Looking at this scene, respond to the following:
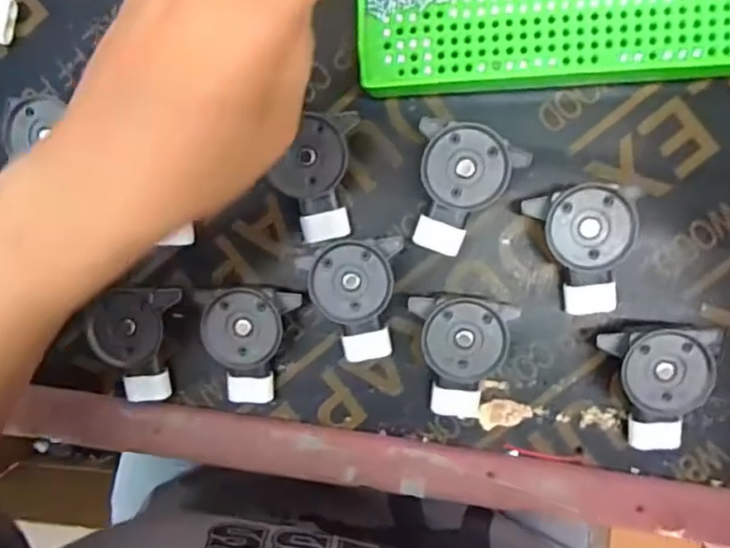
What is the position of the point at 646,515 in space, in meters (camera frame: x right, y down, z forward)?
(0.151, 0.129, 0.344)

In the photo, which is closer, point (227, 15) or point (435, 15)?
point (227, 15)

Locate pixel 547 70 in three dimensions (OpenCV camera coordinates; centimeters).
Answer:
(9.4, -10.5, 32.8)

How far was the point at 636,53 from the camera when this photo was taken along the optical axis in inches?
12.72

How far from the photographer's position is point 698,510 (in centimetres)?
34.2

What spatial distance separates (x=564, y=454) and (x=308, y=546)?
0.506 ft

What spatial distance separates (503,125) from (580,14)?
0.07 metres

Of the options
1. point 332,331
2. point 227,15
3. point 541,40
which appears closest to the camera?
point 227,15

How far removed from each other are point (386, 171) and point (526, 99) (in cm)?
8.3

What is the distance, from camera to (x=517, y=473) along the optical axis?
13.73 inches

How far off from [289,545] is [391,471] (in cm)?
8.5

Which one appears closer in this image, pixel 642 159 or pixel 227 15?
pixel 227 15

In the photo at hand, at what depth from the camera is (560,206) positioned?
0.32 metres

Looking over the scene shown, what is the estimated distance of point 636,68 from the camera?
12.78 inches

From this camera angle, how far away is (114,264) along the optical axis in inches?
8.32

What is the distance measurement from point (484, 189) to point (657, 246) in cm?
10.2

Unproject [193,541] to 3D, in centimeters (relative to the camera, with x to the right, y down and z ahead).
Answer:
(-7.6, 11.8, 27.6)

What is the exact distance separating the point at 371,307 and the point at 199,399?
119 millimetres

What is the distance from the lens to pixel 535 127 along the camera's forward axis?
1.114ft

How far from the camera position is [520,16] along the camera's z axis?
325 mm

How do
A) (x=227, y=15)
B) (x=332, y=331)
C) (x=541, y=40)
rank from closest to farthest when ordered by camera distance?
(x=227, y=15) → (x=541, y=40) → (x=332, y=331)

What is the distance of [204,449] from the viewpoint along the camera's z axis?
0.35 meters
